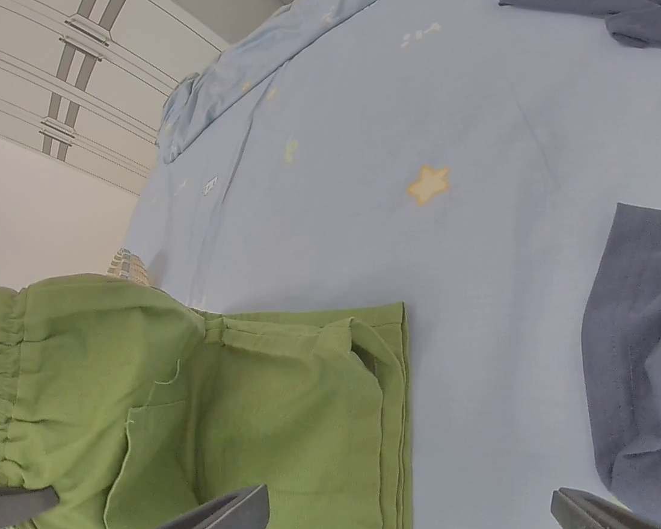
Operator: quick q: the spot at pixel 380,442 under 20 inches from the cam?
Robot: Yes.
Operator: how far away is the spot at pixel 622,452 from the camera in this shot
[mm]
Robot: About 71 millimeters.
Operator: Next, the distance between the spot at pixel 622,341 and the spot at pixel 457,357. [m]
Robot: About 0.085 meters.
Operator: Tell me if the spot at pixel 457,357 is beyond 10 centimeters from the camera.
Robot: Yes.
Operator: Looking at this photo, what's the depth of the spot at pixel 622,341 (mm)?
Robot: About 88 millimeters.
